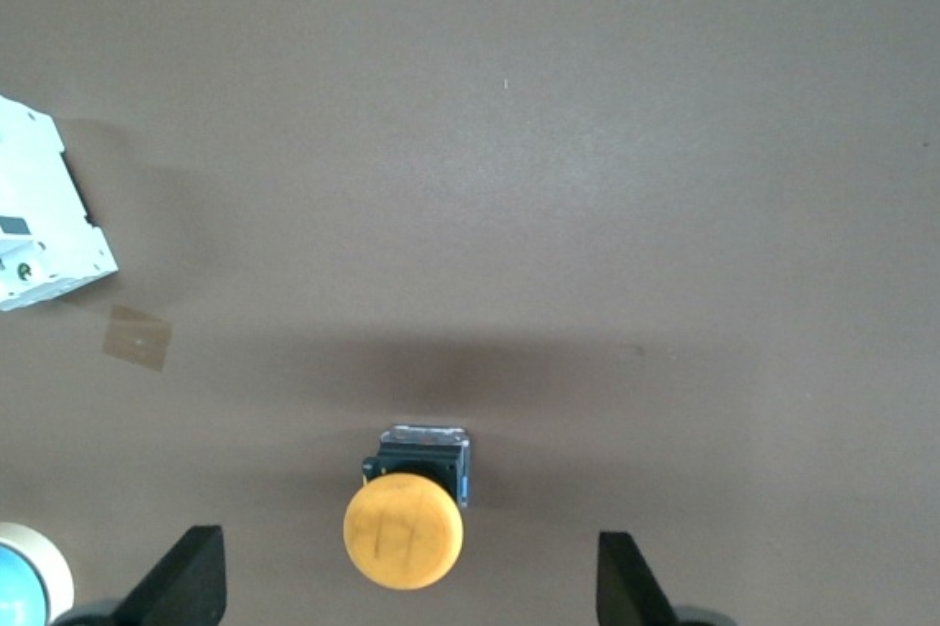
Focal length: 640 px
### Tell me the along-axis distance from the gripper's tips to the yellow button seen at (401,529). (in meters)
0.040 m.

